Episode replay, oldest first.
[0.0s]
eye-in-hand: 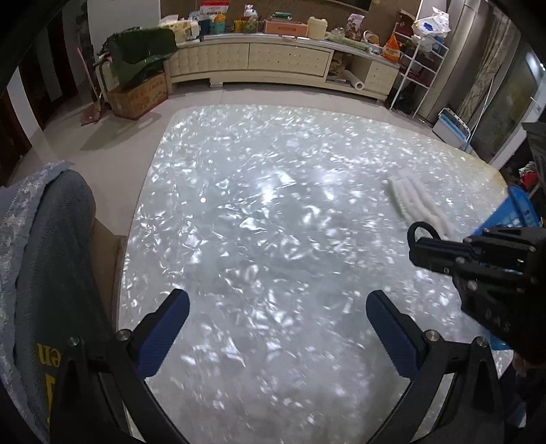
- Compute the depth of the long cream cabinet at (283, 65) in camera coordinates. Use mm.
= 1098
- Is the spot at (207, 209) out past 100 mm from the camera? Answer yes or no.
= yes
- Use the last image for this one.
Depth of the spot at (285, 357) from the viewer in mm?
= 159
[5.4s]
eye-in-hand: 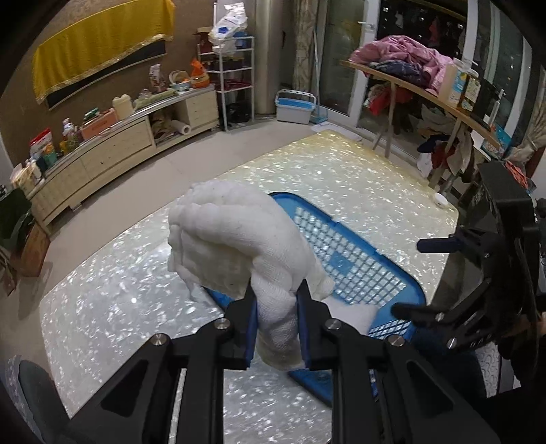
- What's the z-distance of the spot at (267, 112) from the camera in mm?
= 1799
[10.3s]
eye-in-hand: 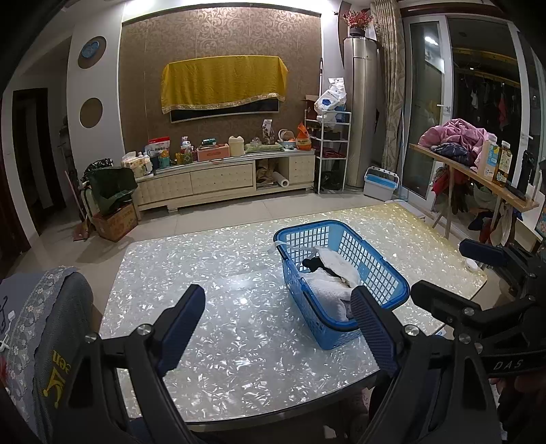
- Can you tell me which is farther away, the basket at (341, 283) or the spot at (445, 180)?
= spot at (445, 180)
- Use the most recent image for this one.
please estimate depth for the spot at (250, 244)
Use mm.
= 640
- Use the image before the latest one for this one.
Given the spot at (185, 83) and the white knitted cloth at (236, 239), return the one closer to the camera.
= white knitted cloth at (236, 239)
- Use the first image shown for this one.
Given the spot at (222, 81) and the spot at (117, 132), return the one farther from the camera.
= spot at (222, 81)
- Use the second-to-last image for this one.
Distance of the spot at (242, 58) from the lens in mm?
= 1268
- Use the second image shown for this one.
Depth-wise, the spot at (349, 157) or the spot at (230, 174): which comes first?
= spot at (230, 174)
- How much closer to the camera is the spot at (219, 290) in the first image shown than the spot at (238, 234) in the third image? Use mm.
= 503
